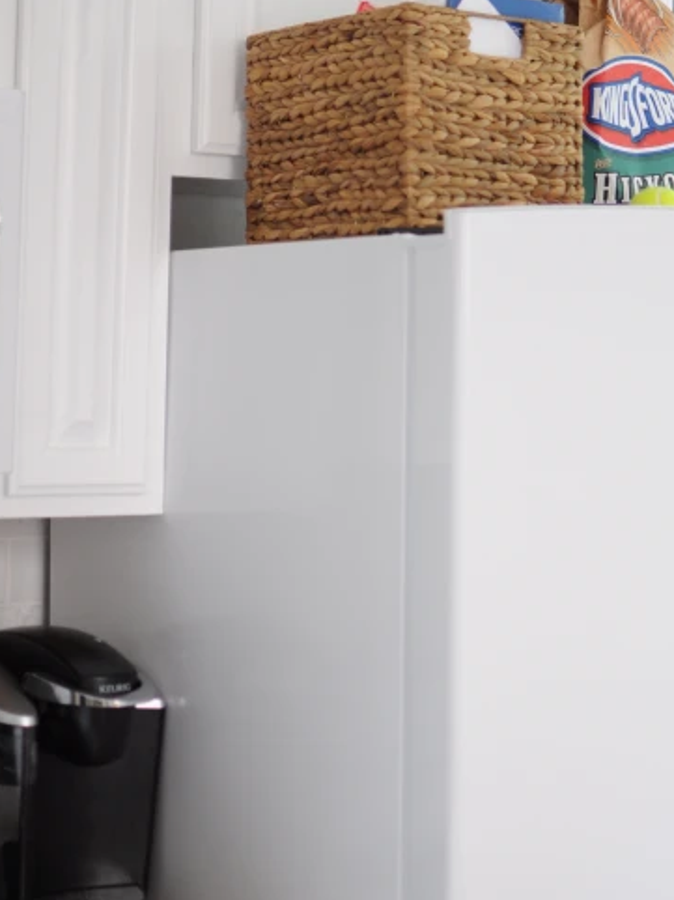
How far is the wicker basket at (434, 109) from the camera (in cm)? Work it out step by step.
Edges: (246, 130), (582, 107)
Physical size ≈ 36.1 cm
Size in pixels = √((582 - 246)² + (130 - 107)²) = 337 px
Focal length ≈ 1690 px
Depth = focal length × physical size / size in pixels = 1690 × 36.1 / 337 = 181.0 cm
